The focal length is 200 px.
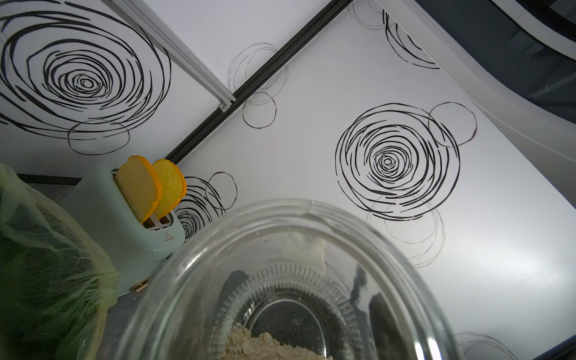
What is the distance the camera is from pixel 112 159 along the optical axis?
566 mm

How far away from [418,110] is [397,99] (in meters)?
0.064

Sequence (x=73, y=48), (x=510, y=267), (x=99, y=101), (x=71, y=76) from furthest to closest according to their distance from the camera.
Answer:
(x=510, y=267) > (x=99, y=101) > (x=71, y=76) > (x=73, y=48)

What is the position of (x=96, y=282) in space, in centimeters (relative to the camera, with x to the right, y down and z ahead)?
(-17.4, 8.5, 18.3)

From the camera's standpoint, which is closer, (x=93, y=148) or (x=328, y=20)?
(x=93, y=148)

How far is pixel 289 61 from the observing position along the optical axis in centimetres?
66.6

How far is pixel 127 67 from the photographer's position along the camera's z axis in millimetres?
421

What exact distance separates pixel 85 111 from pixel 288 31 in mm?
553

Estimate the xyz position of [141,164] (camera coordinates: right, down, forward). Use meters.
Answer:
(-0.281, -0.032, 0.391)

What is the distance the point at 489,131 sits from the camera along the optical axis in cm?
53.5

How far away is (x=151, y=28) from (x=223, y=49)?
7.41 inches

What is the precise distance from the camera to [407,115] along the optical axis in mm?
579

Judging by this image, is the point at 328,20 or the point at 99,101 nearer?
the point at 99,101

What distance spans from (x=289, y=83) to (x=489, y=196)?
0.635 meters

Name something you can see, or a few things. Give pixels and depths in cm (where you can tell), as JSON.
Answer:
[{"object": "mint toaster", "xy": [125, 227], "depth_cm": 37.5}, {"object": "little oatmeal", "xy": [264, 346]}]

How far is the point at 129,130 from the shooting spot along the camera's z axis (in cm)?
53.3

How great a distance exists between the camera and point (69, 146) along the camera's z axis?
46.7 cm

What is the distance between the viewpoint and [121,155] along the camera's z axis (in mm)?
579
